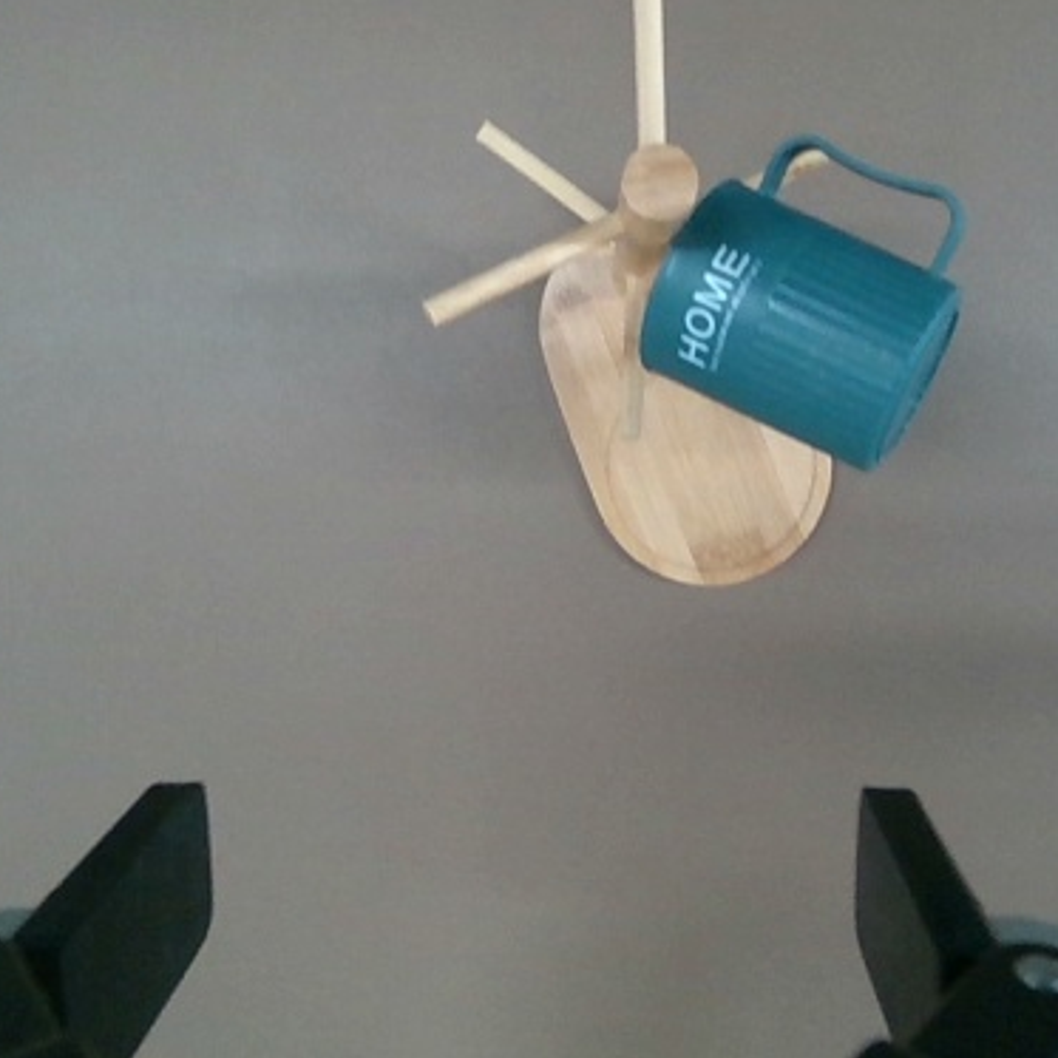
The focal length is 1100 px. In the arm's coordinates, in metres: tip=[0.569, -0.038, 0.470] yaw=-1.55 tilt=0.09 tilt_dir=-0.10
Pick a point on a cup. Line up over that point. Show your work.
Cup: at (801, 321)
Spot straight below the gripper: (577, 543)
Error right in the picture ≈ 0.083 m
Error up in the picture ≈ 0.101 m
Picture right, in the arm's axes = (cos(yaw), sin(yaw)) = (cos(-1.55), sin(-1.55)) = (0.021, -1.000)
Picture up, in the arm's axes = (-sin(yaw), cos(yaw)) = (1.000, 0.021)
Move = error right * picture right + error up * picture up = 0.083 * (0.021, -1.000) + 0.101 * (1.000, 0.021) = (0.103, -0.081) m
Goal = tip + move = (0.569, -0.038) + (0.103, -0.081) = (0.672, -0.119) m
Distance to move = sqrt(0.103^2 + (-0.081)^2) = 0.131 m
Lined up already (within 0.02 m)? 0.131 >= 0.02, so no
